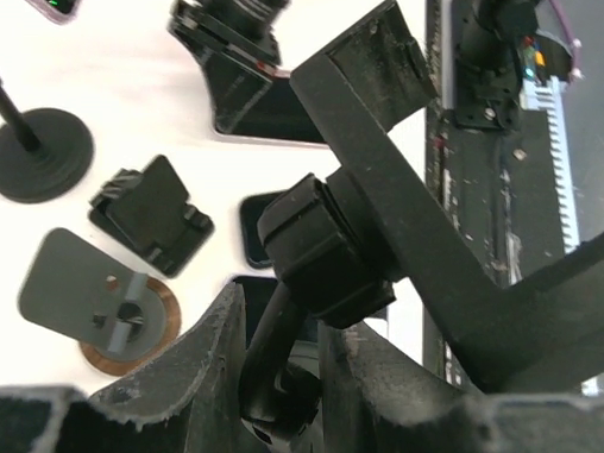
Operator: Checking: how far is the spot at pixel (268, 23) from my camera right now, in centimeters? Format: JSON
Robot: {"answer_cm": 43.7}
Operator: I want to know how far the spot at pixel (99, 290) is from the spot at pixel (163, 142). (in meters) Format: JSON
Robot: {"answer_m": 0.211}
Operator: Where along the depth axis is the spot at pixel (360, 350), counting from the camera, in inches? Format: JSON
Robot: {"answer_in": 3.7}
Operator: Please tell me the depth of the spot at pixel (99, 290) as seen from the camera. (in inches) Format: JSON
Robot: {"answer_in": 15.3}
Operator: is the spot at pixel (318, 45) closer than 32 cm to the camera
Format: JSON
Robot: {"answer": false}
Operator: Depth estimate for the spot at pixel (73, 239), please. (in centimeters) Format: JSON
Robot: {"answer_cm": 35.9}
